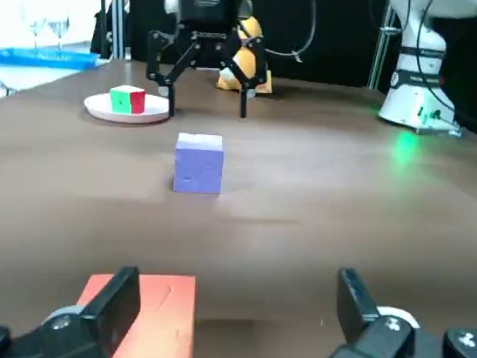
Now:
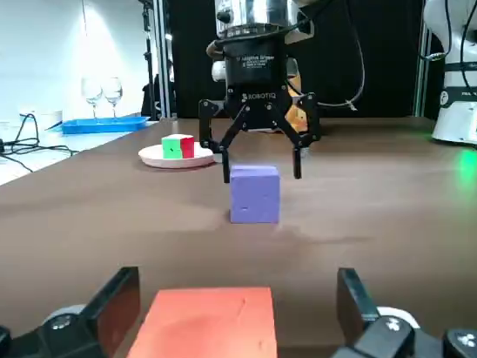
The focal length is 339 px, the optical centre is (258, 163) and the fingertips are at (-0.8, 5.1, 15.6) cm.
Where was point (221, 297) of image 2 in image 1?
[148, 285]
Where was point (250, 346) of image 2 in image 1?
[168, 335]
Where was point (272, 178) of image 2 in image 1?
[216, 152]
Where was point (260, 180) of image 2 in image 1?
[205, 154]
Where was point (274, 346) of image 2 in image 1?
[190, 336]
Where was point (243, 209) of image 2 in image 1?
[186, 179]
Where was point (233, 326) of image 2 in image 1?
[155, 314]
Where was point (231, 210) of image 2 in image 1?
[175, 179]
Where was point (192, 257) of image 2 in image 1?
[131, 228]
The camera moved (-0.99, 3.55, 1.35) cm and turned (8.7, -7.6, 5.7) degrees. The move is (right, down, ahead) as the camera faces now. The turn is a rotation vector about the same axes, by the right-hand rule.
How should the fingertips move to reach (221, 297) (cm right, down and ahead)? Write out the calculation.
In image 1: (148, 285)
Lens distortion: small
Without the rotation = (148, 285) rotated by (-8.7, 7.6, -5.7) degrees = (206, 351)
Parallax in y = 351 - 297 = 54 px
Pixels from centre = 351 - 163 = 188 px
Depth = (focal length · move down - pixels from centre · move ahead) / parallax = (339 · 3.55 - 188 · 1.35) / 54 = (1203.45 - 253.8) / 54 = 949.65 / 54 = 17.6 cm
Right of the camera = (x - centre x) · depth / focal length = (221 - 258) · 17.6 / 339 = -1.9 cm
Down from the camera = (y - centre y) · depth / focal length = (297 - 163) · 17.6 / 339 = 7.0 cm
From the fingertips = (right, down, depth) - fingertips = (-1.9, 7.0, 17.6) - (-0.8, 5.1, 15.6) = (-1.1, 1.9, 2.0) cm
Between the fingers? no
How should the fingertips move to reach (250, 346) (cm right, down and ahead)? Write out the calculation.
In image 1: (168, 335)
Lens distortion: small
Without the rotation = (168, 335) rotated by (-8.7, 7.6, -5.7) degrees = (230, 407)
Parallax in y = 407 - 346 = 61 px
Pixels from centre = 407 - 163 = 244 px
Depth = (focal length · move down - pixels from centre · move ahead) / parallax = (339 · 3.55 - 244 · 1.35) / 61 = (1203.45 - 329.4) / 61 = 874.05 / 61 = 14.3 cm
Right of the camera = (x - centre x) · depth / focal length = (250 - 258) · 14.3 / 339 = -0.3 cm
Down from the camera = (y - centre y) · depth / focal length = (346 - 163) · 14.3 / 339 = 7.7 cm
From the fingertips = (right, down, depth) - fingertips = (-0.3, 7.7, 14.3) - (-0.8, 5.1, 15.6) = (0.5, 2.6, -1.3) cm
Between the fingers? no
